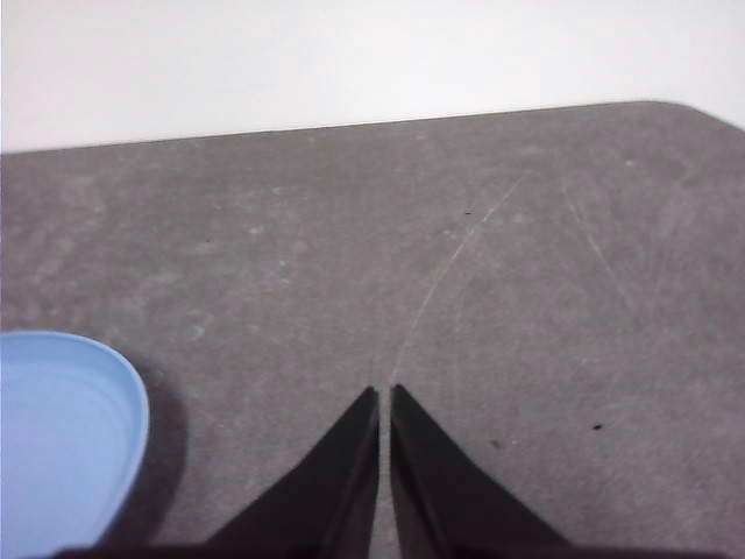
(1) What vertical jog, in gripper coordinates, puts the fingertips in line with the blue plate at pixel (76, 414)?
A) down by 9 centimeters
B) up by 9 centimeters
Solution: A
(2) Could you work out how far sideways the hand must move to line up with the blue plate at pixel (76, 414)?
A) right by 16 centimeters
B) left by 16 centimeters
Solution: B
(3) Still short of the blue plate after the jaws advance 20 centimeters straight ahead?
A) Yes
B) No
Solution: B
